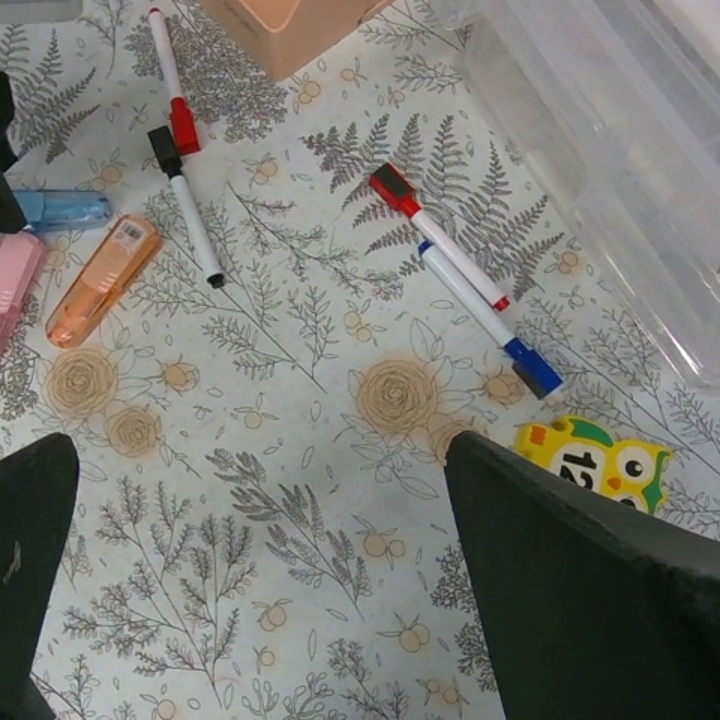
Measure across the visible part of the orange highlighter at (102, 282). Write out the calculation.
Actual span ≈ 8.5 cm
Endpoints: (57, 345), (147, 221)
Apparent span = √((147 − 57)² + (345 − 221)²) = 153 px
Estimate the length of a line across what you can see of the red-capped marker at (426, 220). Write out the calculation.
Actual span ≈ 10.3 cm
Endpoints: (376, 170), (509, 303)
Apparent span = √((509 − 376)² + (303 − 170)²) = 188 px
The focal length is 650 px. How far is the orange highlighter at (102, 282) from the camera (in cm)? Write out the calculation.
Depth = focal length × actual span ÷ apparent span = 650 × 8.5 ÷ 153 = 36.1 cm
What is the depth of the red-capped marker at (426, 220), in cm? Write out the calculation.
Depth = focal length × actual span ÷ apparent span = 650 × 10.3 ÷ 188 = 35.6 cm
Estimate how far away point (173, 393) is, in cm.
35.4
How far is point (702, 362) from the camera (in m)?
0.332
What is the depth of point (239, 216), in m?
0.377
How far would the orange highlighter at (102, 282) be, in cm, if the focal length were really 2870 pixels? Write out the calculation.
Depth = focal length × actual span ÷ apparent span = 2870 × 8.5 ÷ 153 = 159.4 cm
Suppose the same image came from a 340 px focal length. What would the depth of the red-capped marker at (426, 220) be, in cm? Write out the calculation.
Depth = focal length × actual span ÷ apparent span = 340 × 10.3 ÷ 188 = 18.6 cm
